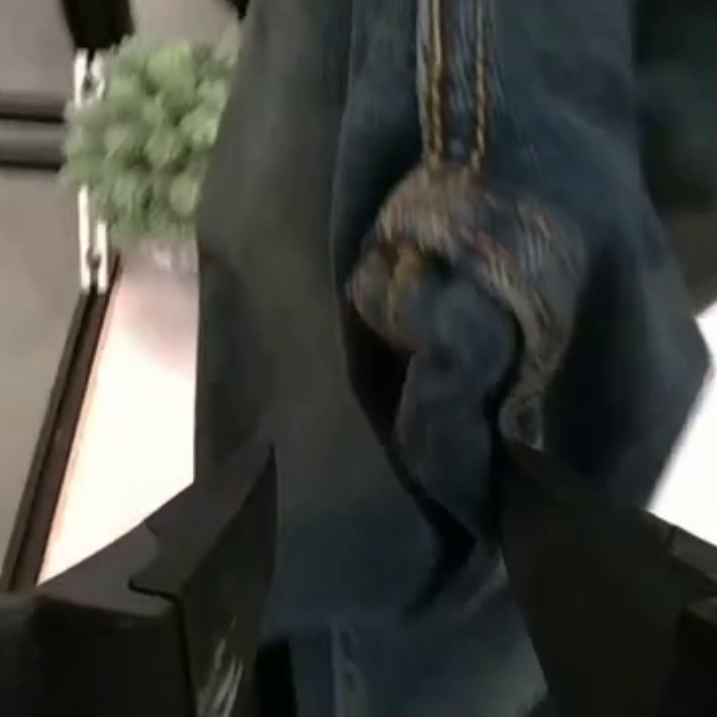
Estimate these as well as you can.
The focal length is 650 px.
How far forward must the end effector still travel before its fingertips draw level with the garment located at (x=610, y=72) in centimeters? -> Roughly 1.0 cm.
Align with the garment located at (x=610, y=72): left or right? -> Right.
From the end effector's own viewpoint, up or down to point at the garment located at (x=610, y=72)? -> Up.
